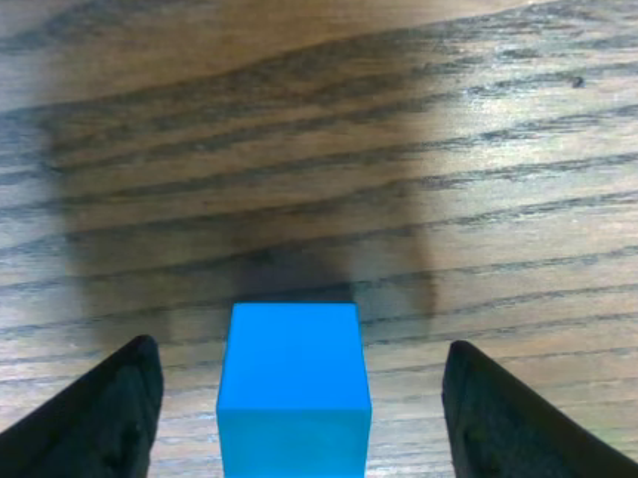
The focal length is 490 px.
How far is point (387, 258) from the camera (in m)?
0.10
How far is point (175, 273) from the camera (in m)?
0.10
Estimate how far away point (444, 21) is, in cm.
7.5
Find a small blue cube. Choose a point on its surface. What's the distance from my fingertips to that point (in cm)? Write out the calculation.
Where the fingertips would meet: pixel (301, 365), depth ≈ 9.9 cm
Small blue cube: pixel (293, 403), depth ≈ 8.0 cm
Forward = object depth - fingertip depth = 8.0 - 9.9 = -1.9 cm
Right of the fingertips ≈ -0.1 cm
Down from the fingertips ≈ 0.0 cm
Straight-line distance = √(forward² + right² + down²) = √((-1.9)² + (-0.1)² + 0.0²) = 1.9 cm
